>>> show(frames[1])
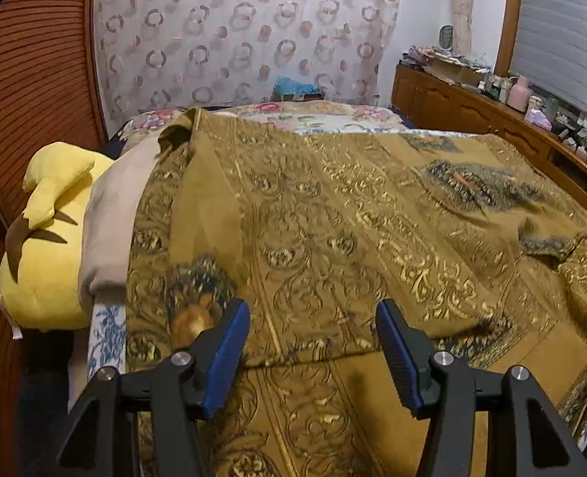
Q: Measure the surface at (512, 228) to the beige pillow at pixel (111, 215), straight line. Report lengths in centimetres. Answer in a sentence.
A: A straight line from the surface at (512, 228) to the beige pillow at pixel (111, 215) would be 33.6 centimetres long.
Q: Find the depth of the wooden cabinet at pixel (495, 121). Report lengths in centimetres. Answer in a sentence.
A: The wooden cabinet at pixel (495, 121) appears at a camera distance of 110.3 centimetres.
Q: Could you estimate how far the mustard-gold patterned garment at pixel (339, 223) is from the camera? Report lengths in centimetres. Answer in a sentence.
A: From the lens, the mustard-gold patterned garment at pixel (339, 223) is about 20.2 centimetres away.
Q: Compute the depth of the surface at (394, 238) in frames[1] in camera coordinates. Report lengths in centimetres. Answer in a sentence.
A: The distance from the camera to the surface at (394, 238) in frames[1] comes out to 19.3 centimetres.
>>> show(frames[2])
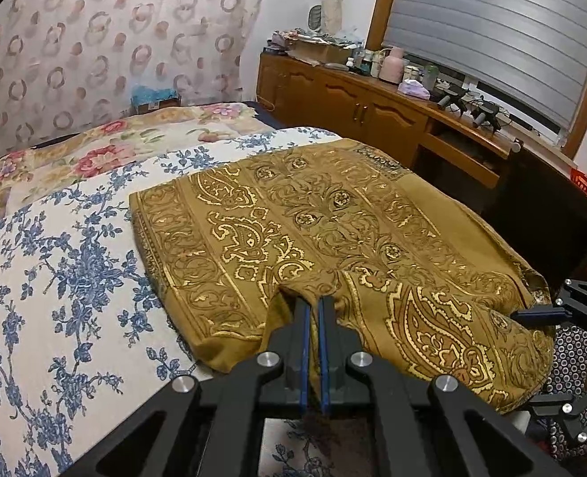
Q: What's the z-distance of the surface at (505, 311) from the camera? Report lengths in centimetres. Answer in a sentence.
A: The distance from the camera to the surface at (505, 311) is 16.8 centimetres.
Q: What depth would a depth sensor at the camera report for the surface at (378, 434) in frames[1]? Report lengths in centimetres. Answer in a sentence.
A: The range from the camera to the surface at (378, 434) in frames[1] is 9.9 centimetres.
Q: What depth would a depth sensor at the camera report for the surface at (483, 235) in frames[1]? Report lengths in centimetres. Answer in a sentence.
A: The photo places the surface at (483, 235) in frames[1] at a depth of 18.3 centimetres.
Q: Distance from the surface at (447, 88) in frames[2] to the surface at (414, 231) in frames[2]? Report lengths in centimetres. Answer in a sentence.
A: As the crow flies, the surface at (414, 231) in frames[2] to the surface at (447, 88) in frames[2] is 133.6 centimetres.
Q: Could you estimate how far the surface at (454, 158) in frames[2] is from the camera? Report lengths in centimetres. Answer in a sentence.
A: Along the camera's viewing axis, the surface at (454, 158) in frames[2] is 99.0 centimetres out.
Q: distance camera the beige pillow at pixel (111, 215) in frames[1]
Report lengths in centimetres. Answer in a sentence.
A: Measured from the camera, the beige pillow at pixel (111, 215) in frames[1] is 18.4 centimetres away.
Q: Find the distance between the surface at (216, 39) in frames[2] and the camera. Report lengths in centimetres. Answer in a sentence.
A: Seen from the camera, the surface at (216, 39) in frames[2] lies at a depth of 152.0 centimetres.
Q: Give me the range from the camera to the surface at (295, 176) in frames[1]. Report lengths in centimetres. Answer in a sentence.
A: The surface at (295, 176) in frames[1] lies at roughly 23.5 centimetres from the camera.
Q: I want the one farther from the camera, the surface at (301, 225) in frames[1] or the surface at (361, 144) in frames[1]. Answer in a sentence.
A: Between the surface at (301, 225) in frames[1] and the surface at (361, 144) in frames[1], the more distant from the lens is the surface at (361, 144) in frames[1].
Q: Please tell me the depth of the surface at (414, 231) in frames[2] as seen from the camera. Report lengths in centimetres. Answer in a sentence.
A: The surface at (414, 231) in frames[2] appears at a camera distance of 24.1 centimetres.
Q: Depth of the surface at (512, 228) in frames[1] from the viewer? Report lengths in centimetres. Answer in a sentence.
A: The distance from the camera to the surface at (512, 228) in frames[1] comes out to 18.0 centimetres.
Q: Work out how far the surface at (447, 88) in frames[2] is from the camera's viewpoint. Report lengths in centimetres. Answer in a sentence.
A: The range from the camera to the surface at (447, 88) in frames[2] is 109.6 centimetres.
